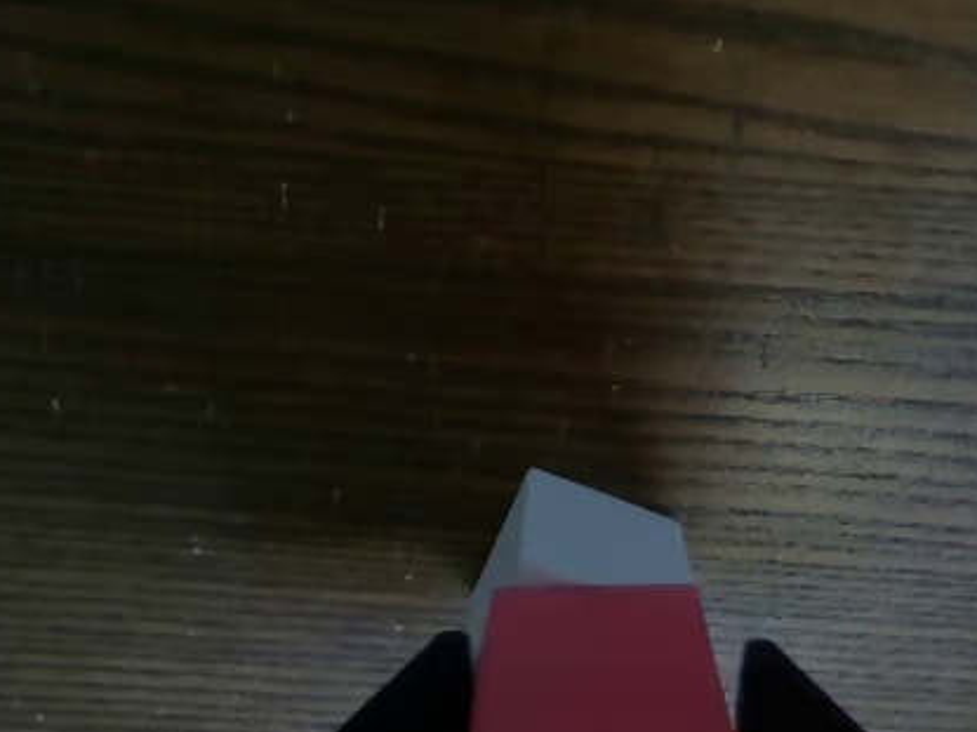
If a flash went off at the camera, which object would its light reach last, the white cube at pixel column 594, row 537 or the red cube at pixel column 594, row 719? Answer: the white cube
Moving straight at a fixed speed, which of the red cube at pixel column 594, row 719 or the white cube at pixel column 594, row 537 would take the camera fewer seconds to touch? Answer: the red cube
